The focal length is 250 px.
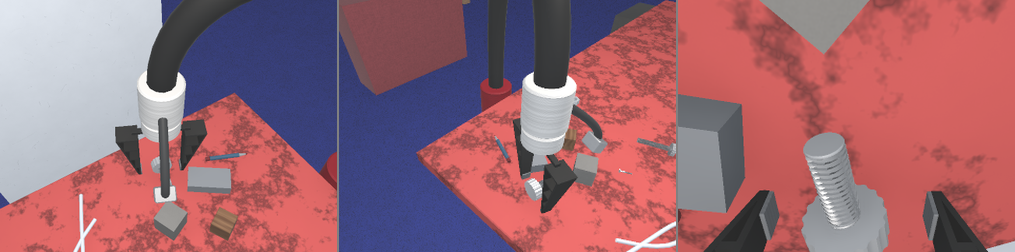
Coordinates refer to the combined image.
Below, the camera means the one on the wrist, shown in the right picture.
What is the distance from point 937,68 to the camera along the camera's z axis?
9.4cm

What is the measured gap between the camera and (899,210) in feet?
0.455

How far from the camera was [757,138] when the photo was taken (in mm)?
114

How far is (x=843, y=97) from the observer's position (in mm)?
102

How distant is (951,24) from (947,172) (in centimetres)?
7.3

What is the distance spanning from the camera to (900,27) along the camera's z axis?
87 millimetres

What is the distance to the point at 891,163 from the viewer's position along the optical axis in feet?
0.395

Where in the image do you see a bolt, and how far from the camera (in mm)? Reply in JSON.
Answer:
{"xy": [845, 221], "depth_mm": 104}

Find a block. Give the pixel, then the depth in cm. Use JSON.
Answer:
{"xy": [678, 150], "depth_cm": 9.1}

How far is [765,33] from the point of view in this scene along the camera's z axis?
8.9cm

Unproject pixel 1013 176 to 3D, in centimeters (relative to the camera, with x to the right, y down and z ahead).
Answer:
(8.8, 2.7, 12.4)

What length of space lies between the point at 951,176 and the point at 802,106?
0.273ft

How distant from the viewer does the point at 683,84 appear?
0.330ft

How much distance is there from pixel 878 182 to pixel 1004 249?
18.92 inches

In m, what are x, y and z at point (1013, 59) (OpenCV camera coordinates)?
(0.066, -0.026, 0.091)
